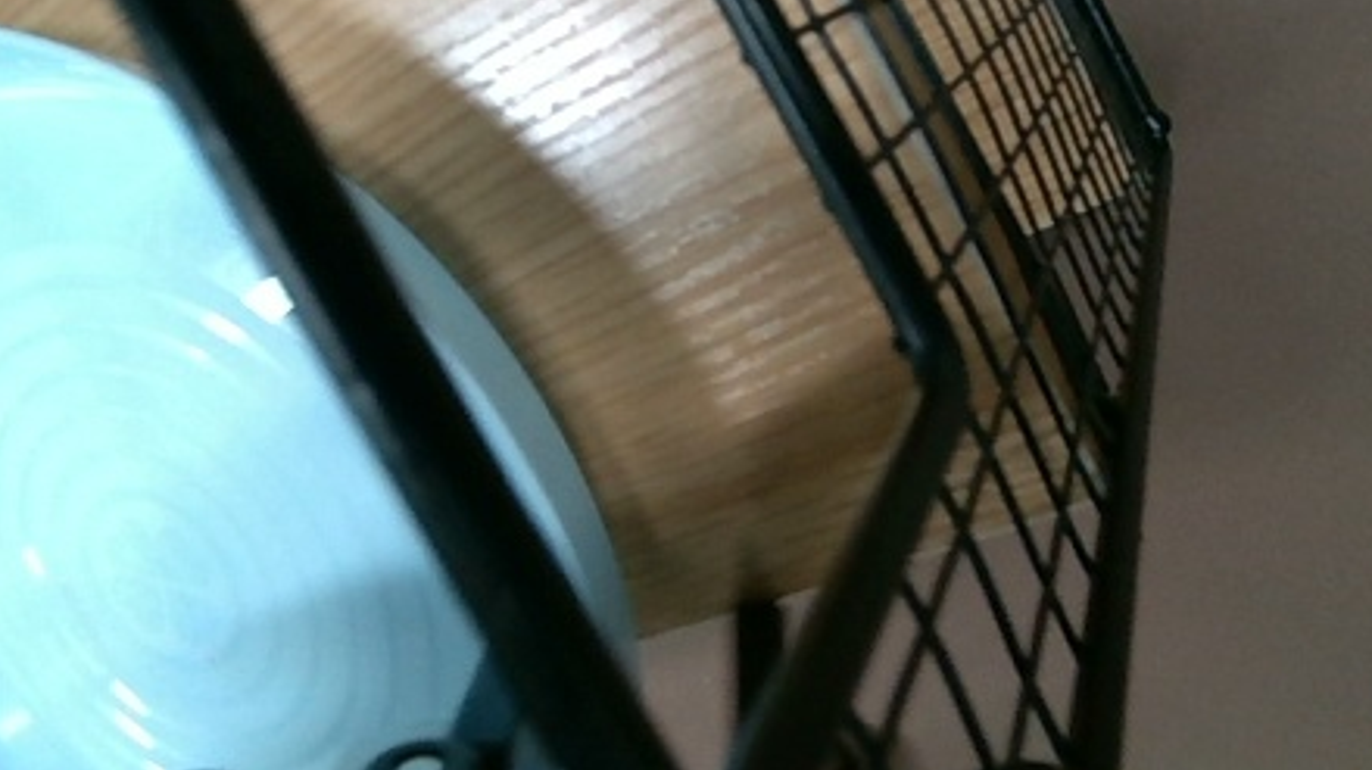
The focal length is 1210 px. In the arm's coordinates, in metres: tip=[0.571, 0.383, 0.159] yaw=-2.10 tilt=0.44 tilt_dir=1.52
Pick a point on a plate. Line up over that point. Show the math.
Plate: at (67, 537)
Where the gripper would land: (649, 658)
Offset right in the image ≈ -0.104 m
Offset up in the image ≈ -0.002 m
Image right, in the arm's axes = (cos(yaw), sin(yaw)) = (cos(-2.10), sin(-2.10)) = (-0.505, -0.863)
Image up, in the arm's axes = (-sin(yaw), cos(yaw)) = (0.863, -0.505)
Move = offset right * image right + offset up * image up = -0.104 * (-0.505, -0.863) + (-0.002) * (0.863, -0.505) = (0.051, 0.091) m
New position = tip + move = (0.571, 0.383) + (0.051, 0.091) = (0.622, 0.474) m
Length of the move = sqrt(0.051^2 + 0.091^2) = 0.104 m
Lined up before the move (within 0.02 m)? 0.104 >= 0.02, so no
